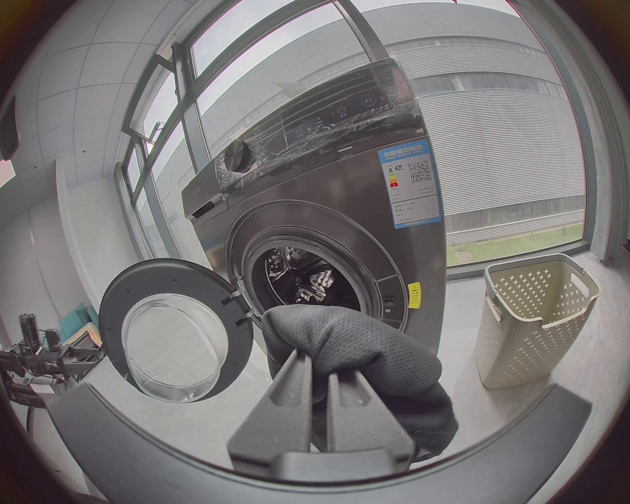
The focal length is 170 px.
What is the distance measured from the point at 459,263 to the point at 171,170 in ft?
9.411

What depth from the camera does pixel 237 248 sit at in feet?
1.299

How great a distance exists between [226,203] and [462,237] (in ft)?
3.800

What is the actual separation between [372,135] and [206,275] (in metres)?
0.456

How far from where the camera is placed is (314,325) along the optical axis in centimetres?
7.9

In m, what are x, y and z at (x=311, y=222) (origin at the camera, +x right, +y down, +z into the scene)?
(-0.007, -0.049, 0.286)

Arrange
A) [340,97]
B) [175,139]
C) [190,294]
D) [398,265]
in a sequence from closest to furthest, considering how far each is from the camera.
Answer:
[340,97], [398,265], [190,294], [175,139]

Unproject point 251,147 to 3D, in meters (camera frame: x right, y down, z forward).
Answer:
(-0.112, -0.181, 0.257)

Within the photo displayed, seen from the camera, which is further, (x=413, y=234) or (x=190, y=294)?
(x=190, y=294)

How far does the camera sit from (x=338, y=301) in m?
0.522

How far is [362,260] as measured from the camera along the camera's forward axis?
0.278 metres

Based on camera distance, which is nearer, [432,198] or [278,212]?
[432,198]

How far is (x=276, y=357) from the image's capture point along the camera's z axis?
3.61 inches

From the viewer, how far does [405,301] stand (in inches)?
10.53

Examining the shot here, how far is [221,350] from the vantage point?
39.1 centimetres

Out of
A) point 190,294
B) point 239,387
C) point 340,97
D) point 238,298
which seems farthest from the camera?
point 239,387

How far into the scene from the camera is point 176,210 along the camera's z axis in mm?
1739

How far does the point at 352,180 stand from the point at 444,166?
87.8cm

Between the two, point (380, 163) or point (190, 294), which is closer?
point (380, 163)

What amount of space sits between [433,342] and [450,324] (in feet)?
1.738

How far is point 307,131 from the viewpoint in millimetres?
209

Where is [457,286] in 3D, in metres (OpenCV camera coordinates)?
(0.826, 0.208, 0.801)

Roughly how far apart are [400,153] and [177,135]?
2.198m
